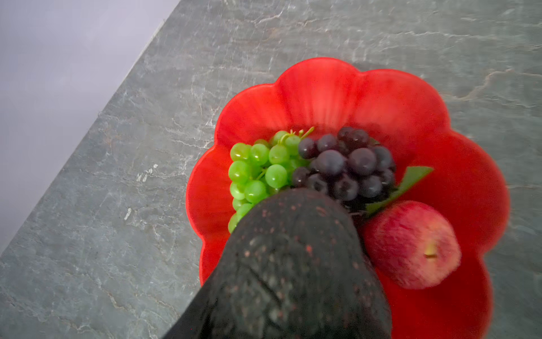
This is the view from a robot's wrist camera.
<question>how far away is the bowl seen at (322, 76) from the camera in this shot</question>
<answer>I'd say 8.0 inches.</answer>
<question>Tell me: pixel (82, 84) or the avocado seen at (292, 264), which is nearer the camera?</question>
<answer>The avocado seen at (292, 264) is the nearer one.</answer>
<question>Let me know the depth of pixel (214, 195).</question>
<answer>Roughly 7.9 inches.</answer>
